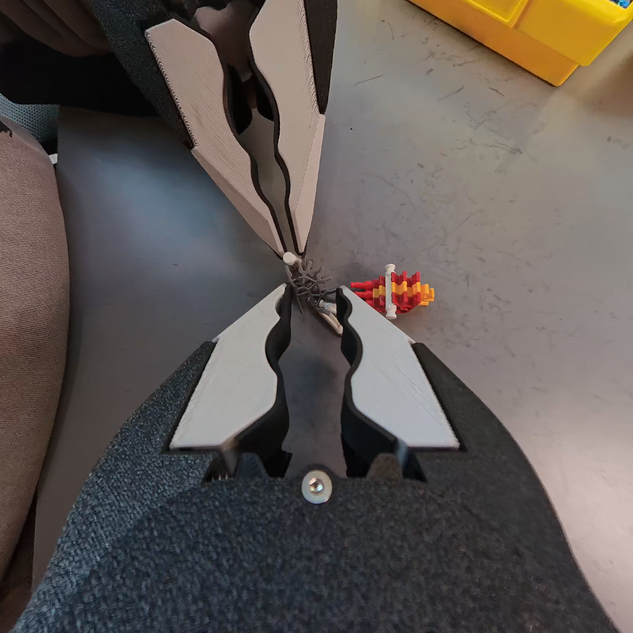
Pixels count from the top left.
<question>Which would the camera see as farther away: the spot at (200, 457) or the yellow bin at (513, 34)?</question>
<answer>yellow bin at (513, 34)</answer>
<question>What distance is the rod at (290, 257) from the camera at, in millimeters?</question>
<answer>148</answer>
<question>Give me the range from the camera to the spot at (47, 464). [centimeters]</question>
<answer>14.4</answer>
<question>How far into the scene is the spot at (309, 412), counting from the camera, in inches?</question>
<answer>6.1</answer>
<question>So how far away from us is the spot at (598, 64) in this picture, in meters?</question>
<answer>0.230</answer>
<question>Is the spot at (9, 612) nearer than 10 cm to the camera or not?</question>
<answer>nope</answer>
